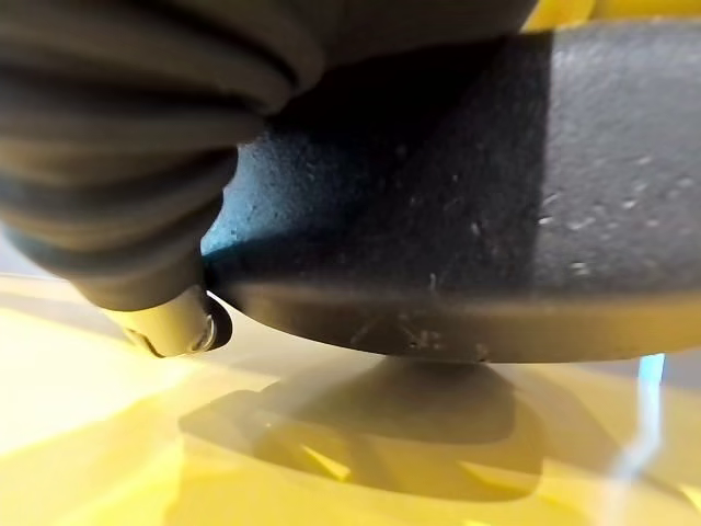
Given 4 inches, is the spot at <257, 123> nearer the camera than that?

Yep.

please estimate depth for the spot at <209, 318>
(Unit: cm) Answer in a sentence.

The z-distance from the camera to the spot at <209, 318> is 9 centimetres.

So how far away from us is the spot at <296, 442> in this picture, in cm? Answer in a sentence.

The spot at <296, 442> appears at a camera distance of 11 centimetres.

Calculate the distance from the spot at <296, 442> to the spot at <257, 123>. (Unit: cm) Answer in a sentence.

The segment joining the spot at <296, 442> and the spot at <257, 123> has a length of 10 centimetres.

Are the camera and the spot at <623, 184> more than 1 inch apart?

Yep.

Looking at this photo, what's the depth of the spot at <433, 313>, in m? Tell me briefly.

The spot at <433, 313> is at a depth of 0.07 metres.

